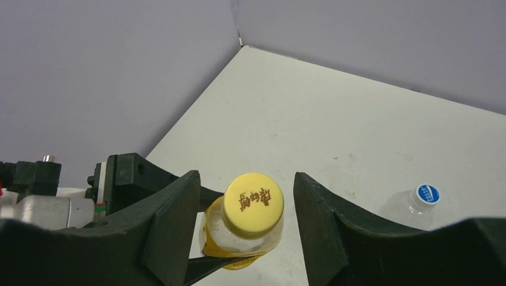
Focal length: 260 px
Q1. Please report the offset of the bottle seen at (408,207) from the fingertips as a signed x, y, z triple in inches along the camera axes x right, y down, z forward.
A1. (8.7, 2.8, 8.2)

